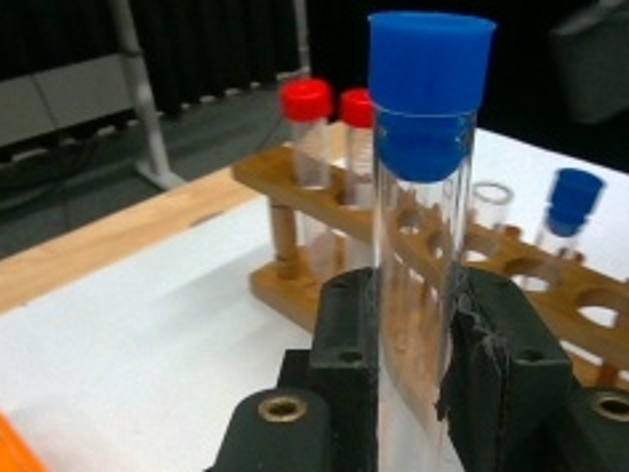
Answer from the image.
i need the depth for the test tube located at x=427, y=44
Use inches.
2.3
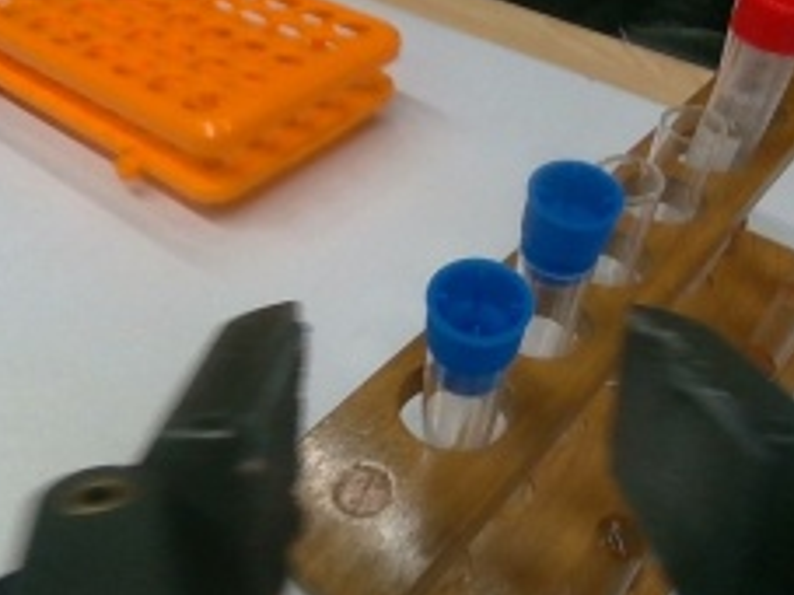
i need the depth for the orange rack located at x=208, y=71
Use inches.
12.9
